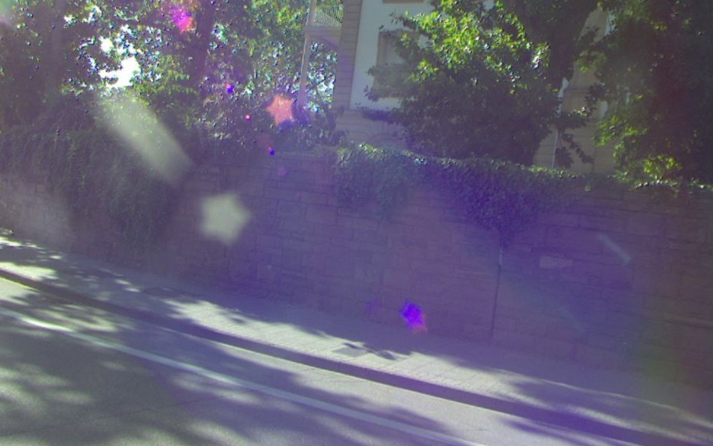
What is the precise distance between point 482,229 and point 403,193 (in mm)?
1305

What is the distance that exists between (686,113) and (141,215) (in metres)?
9.53

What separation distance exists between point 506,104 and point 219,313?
7.16 m

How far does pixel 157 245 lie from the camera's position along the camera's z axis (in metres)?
14.2

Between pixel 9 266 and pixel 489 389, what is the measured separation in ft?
29.3

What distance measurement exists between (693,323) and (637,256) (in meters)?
1.02

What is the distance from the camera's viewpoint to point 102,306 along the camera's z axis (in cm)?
1091

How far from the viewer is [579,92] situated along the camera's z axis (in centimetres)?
3188

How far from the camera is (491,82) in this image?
507 inches

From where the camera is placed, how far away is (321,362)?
29.0 feet

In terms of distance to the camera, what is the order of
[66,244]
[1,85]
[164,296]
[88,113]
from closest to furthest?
1. [164,296]
2. [66,244]
3. [88,113]
4. [1,85]

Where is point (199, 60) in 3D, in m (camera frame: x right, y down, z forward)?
(-5.45, -5.37, 26.40)

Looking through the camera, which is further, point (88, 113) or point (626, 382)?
point (88, 113)

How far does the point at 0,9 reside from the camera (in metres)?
23.7

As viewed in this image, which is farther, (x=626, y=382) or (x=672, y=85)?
(x=672, y=85)

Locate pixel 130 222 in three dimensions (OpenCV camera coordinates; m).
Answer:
(-4.34, -0.01, 14.55)

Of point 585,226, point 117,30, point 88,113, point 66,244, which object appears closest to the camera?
point 585,226

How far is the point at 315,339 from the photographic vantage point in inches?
389

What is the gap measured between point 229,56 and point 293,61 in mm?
19829

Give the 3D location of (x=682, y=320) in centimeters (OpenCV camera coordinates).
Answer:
(408, 119, 1000)

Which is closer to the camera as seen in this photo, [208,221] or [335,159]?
[335,159]

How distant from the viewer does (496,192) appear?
1100 cm

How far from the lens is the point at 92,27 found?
27760 mm
